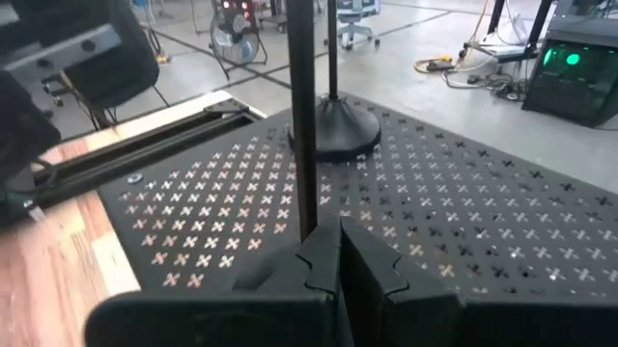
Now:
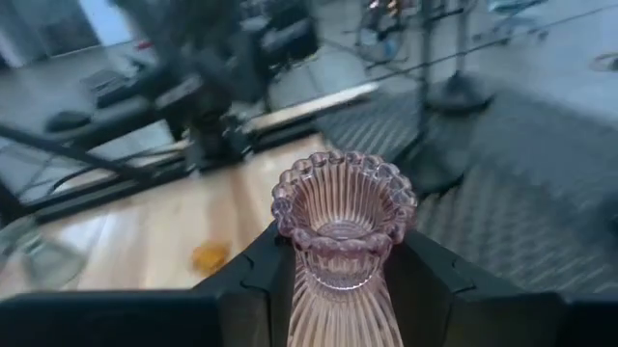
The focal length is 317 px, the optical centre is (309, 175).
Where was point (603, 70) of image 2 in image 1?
[423, 73]
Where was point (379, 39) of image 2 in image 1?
[235, 40]
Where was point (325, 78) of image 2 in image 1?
[181, 82]
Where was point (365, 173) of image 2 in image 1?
moved
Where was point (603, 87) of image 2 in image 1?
[425, 87]
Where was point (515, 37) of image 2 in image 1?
[356, 43]
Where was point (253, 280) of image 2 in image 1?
on the gripper
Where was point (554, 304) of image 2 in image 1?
on the gripper
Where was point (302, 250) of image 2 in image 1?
moved
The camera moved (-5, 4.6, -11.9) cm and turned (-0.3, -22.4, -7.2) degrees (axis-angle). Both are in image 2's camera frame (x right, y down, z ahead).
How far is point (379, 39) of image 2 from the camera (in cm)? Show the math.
Match in image 1: (235, 40)
Lens distortion: small
Corrected for the turn = (235, 40) rotated by (0.3, 22.4, 7.2) degrees = (378, 38)
Shift in x = 378 − 379 = -1 px, too small to triangulate
Estimated depth ≈ 331.4 cm
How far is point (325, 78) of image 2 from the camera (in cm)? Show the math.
Match in image 1: (181, 82)
Lens distortion: small
Corrected for the turn = (181, 82) rotated by (0.3, 22.4, 7.2) degrees = (323, 80)
Shift in x = 323 − 325 = -2 px, too small to triangulate
Estimated depth ≈ 337.8 cm
